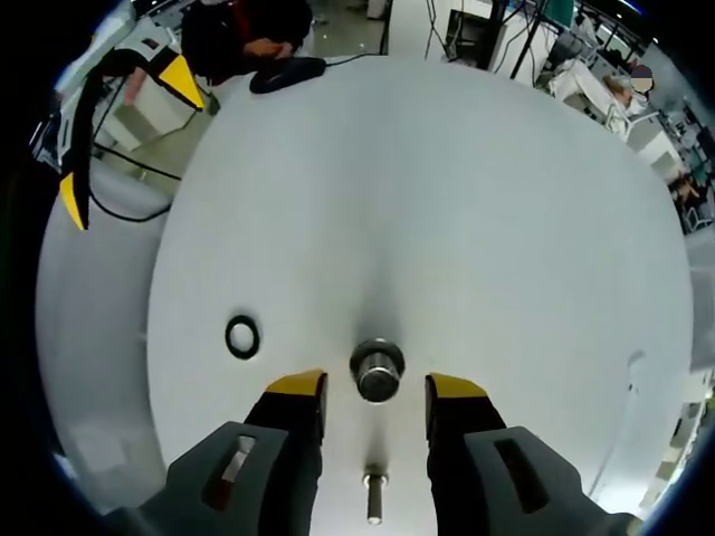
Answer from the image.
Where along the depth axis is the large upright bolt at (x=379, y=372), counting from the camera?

97 mm

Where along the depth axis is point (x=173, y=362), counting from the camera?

158 mm

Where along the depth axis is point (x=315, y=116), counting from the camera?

216 mm

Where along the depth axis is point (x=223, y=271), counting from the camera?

177 mm

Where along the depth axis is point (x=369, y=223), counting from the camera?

182 mm

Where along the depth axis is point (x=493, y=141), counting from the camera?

203 mm

